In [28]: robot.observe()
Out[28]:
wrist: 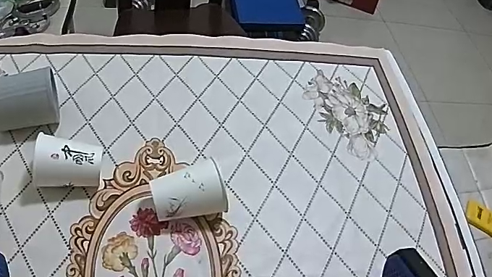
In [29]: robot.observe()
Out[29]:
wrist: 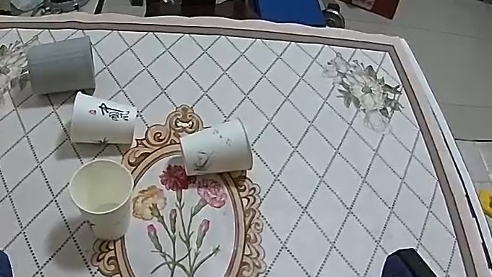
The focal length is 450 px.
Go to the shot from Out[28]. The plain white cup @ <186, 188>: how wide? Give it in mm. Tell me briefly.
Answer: That'd be about 63 millimetres.
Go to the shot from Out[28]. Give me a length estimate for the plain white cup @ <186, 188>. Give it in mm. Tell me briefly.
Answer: I'd guess 91 millimetres.
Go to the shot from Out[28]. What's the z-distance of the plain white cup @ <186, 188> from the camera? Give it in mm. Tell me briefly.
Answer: 548 millimetres from the camera.
